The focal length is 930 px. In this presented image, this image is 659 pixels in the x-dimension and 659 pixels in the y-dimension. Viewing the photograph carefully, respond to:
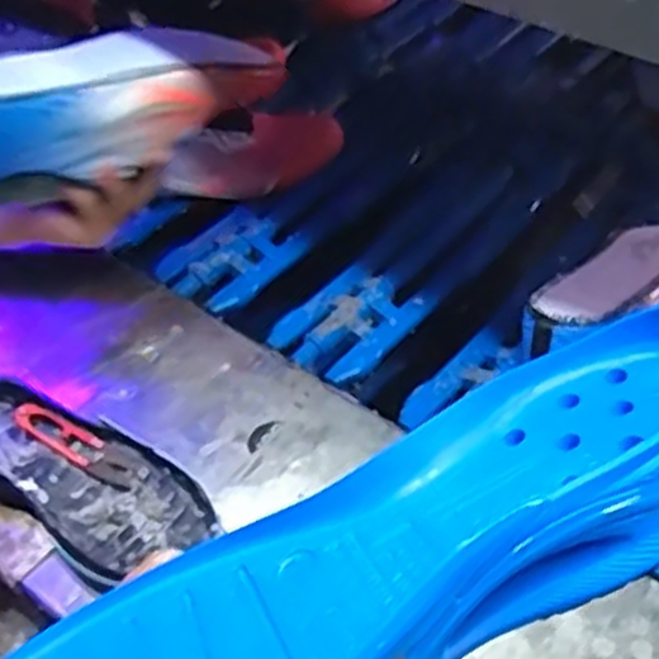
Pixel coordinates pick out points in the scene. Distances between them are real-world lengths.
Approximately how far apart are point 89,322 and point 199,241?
0.140 m

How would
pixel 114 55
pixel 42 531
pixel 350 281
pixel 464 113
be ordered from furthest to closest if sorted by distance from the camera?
pixel 464 113 > pixel 350 281 > pixel 114 55 > pixel 42 531

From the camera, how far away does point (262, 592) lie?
311 mm

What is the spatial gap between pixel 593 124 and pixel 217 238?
1.300 feet

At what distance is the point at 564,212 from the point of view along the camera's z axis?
0.858 metres

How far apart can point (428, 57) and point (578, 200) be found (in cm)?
30.2

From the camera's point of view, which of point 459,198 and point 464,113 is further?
point 464,113

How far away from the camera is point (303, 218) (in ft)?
2.911

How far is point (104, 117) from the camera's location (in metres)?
0.693

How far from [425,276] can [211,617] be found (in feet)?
1.740

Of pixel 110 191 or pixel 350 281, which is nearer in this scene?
pixel 110 191

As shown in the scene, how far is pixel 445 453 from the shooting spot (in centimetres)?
32.2

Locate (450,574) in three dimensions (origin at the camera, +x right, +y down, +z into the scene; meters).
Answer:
(0.035, 0.070, 0.260)

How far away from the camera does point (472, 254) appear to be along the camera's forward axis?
2.727 ft

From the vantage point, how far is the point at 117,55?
73.2 centimetres

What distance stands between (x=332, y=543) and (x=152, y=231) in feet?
2.125

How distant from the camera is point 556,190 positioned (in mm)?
875

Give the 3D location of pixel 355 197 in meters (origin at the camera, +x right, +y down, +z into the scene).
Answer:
(0.026, -0.128, 0.902)

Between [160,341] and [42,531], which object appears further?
[160,341]

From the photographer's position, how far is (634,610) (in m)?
0.532

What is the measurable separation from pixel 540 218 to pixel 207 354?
341 mm

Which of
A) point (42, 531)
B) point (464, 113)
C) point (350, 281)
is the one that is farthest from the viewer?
point (464, 113)

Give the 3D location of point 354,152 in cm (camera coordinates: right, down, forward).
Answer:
(2.6, -17.8, 94.0)
